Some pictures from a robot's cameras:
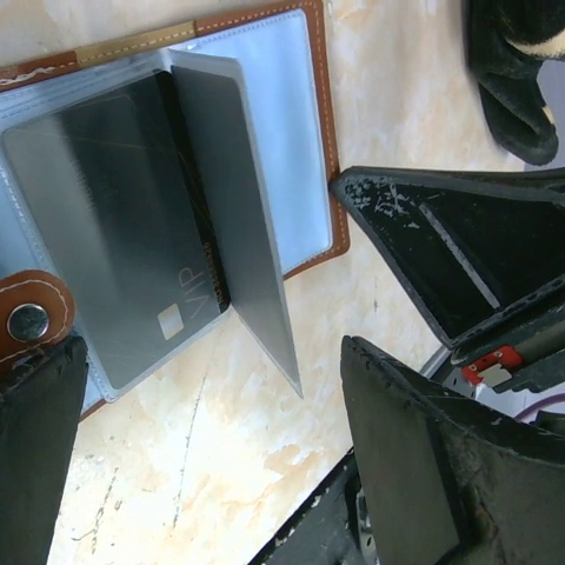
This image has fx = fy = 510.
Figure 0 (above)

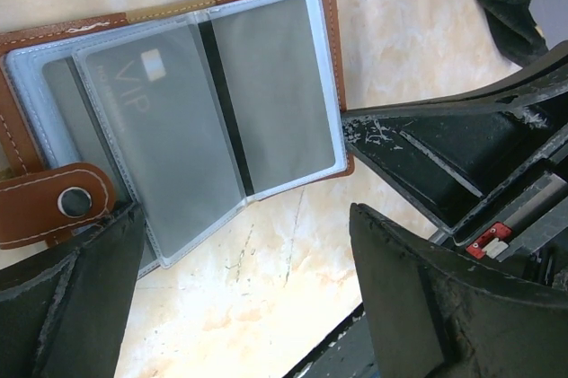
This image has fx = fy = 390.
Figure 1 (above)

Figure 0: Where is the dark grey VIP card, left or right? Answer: left
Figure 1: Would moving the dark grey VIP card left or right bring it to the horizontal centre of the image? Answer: right
